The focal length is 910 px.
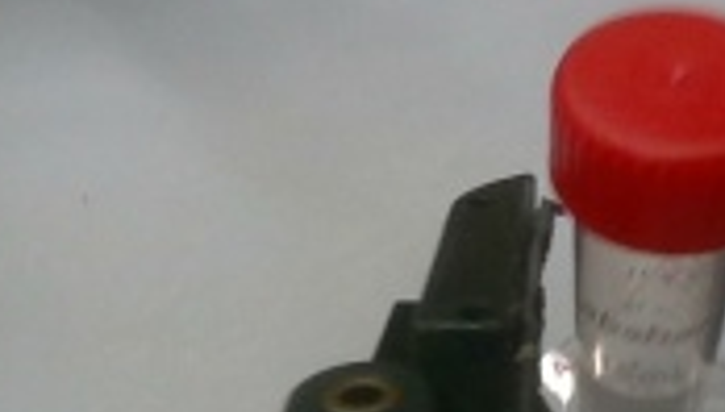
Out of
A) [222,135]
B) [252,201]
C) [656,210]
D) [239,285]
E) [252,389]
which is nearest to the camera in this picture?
[656,210]

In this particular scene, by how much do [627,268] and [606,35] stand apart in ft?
0.057

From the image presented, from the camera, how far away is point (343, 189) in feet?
0.829

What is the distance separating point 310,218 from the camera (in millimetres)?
247

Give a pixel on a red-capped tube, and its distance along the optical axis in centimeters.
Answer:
(664, 210), 5.9 centimeters

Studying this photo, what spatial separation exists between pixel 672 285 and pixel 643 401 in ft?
0.059

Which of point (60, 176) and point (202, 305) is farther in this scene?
point (60, 176)

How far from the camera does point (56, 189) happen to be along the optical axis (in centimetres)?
27.1

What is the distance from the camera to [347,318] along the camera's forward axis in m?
0.221

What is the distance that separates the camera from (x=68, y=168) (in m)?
0.277

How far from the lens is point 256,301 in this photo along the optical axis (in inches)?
9.04

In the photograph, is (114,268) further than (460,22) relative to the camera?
No

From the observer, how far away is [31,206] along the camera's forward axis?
268 millimetres

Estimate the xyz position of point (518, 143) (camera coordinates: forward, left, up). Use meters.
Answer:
(0.254, -0.045, 0.018)

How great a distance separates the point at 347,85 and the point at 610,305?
0.221 meters

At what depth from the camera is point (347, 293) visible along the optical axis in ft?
0.744

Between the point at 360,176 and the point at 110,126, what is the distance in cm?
8.1

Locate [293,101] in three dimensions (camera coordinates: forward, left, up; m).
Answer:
(0.283, 0.019, 0.031)
